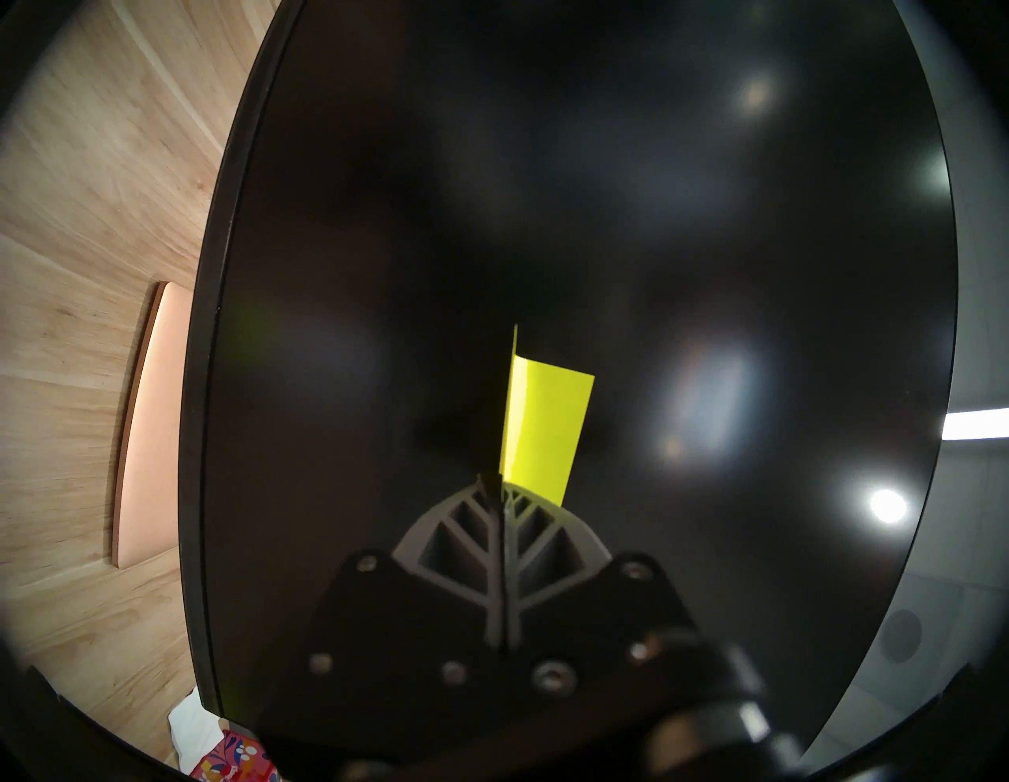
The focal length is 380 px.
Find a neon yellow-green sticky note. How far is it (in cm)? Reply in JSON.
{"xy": [548, 397], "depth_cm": 14.5}
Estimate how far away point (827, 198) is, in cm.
13.9
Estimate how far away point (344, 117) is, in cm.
14.1
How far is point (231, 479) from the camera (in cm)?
14.9
